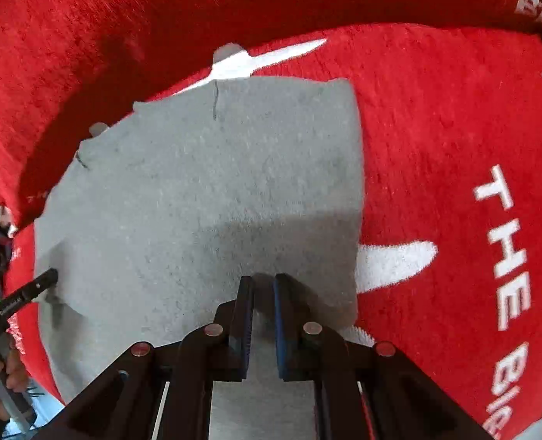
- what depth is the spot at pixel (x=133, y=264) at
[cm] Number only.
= 16.9
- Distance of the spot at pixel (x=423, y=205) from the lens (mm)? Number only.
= 124
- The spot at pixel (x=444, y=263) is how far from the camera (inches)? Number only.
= 4.4
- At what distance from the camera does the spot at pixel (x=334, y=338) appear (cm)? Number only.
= 7.3
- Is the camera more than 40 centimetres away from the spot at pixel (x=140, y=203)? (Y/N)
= N
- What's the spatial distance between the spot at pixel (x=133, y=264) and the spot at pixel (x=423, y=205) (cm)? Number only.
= 21.4
